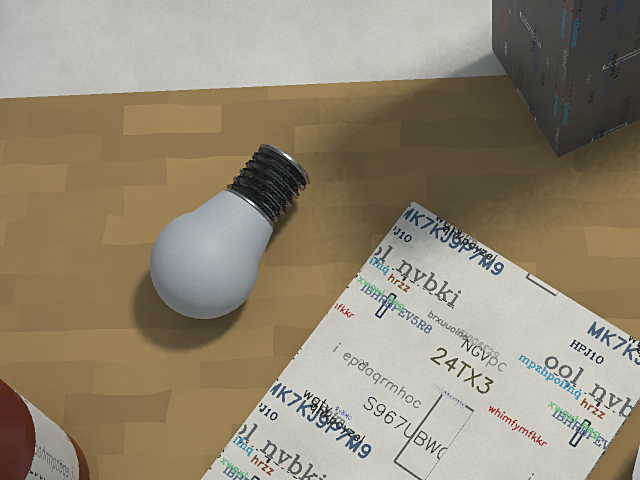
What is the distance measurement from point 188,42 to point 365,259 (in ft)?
0.44

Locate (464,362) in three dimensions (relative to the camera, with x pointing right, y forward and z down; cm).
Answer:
(5.5, 50.3, 4.7)

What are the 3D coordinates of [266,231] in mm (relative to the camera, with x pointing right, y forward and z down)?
(-21, 517, -3)

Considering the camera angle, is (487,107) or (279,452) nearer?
(279,452)

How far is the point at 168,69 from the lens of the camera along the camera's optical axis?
58.3 cm

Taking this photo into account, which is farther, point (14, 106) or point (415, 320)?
point (14, 106)

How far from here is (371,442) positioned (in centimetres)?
49.5

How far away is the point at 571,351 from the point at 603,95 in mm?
100

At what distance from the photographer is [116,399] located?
1.722 ft

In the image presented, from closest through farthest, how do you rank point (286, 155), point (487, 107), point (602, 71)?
point (602, 71) < point (286, 155) < point (487, 107)

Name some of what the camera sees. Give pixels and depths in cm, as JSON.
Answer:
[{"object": "bulb", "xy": [225, 238], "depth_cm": 50.3}]

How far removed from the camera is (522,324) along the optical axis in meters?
0.51

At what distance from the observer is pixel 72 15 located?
600 millimetres

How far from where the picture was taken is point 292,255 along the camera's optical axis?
0.54 meters

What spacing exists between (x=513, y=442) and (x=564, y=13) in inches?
6.24

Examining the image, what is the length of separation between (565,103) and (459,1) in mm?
101

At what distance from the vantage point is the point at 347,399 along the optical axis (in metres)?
0.50

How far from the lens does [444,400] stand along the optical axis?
49.8cm
